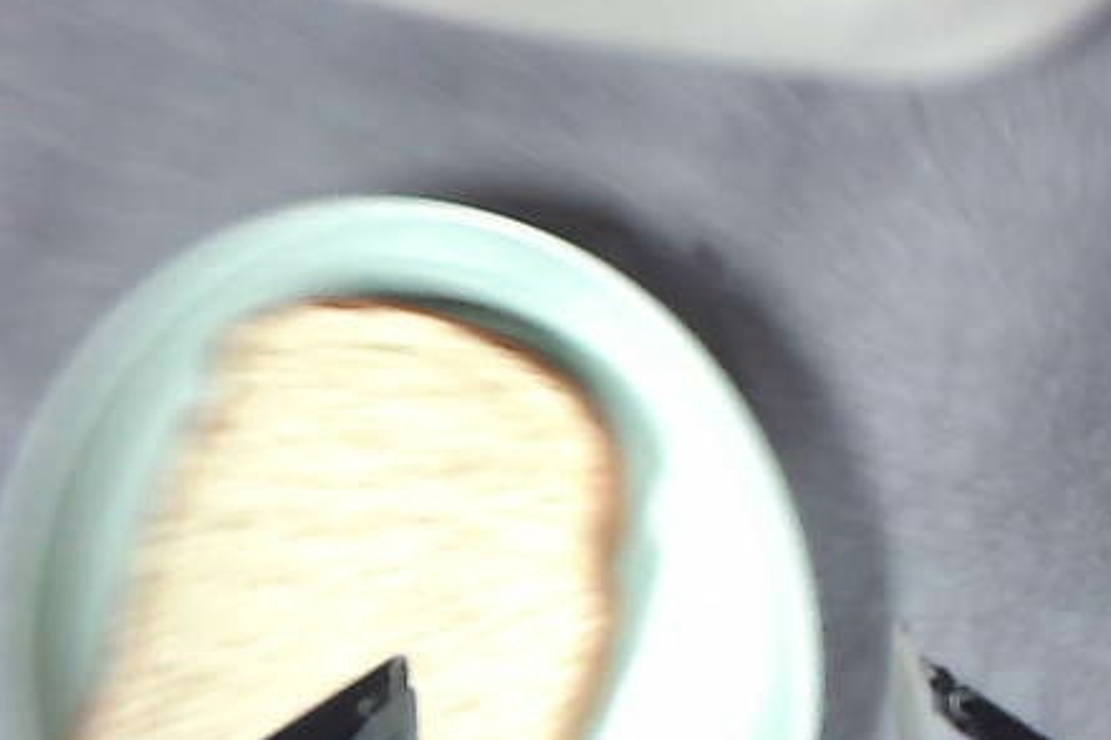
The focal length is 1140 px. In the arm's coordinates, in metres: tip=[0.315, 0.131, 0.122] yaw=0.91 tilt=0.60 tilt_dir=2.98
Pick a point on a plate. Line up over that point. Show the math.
Plate: at (730, 572)
Where the gripper would land: (808, 669)
Gap right in the image ≈ -0.018 m
Gap up in the image ≈ 0.020 m
Image right, in the arm's axes = (cos(yaw), sin(yaw)) = (cos(0.91), sin(0.91)) = (0.614, 0.790)
Image up, in the arm's axes = (-sin(yaw), cos(yaw)) = (-0.790, 0.614)
Move = gap right · image right + gap up · image up = -0.018 · (0.614, 0.790) + 0.020 · (-0.790, 0.614) = (-0.027, -0.002) m
Target = tip + move = (0.315, 0.131) + (-0.027, -0.002) = (0.288, 0.129) m
Length of the move = √((-0.027)² + (-0.002)²) = 0.027 m
Lined up already (within 0.02 m)? 0.027 ≥ 0.02, so no
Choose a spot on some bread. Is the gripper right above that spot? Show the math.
Bread: at (377, 599)
Where the gripper would land: (808, 669)
Gap right in the image ≈ -0.094 m
Gap up in the image ≈ 0.014 m
Image right, in the arm's axes = (cos(yaw), sin(yaw)) = (cos(0.91), sin(0.91)) = (0.614, 0.790)
Image up, in the arm's axes = (-sin(yaw), cos(yaw)) = (-0.790, 0.614)
Move = gap right · image right + gap up · image up = -0.094 · (0.614, 0.790) + 0.014 · (-0.790, 0.614) = (-0.069, -0.066) m
Target = tip + move = (0.315, 0.131) + (-0.069, -0.066) = (0.246, 0.065) m
Length of the move = √((-0.069)² + (-0.066)²) = 0.095 m
Lined up (within 0.02 m)? 0.095 ≥ 0.02, so no
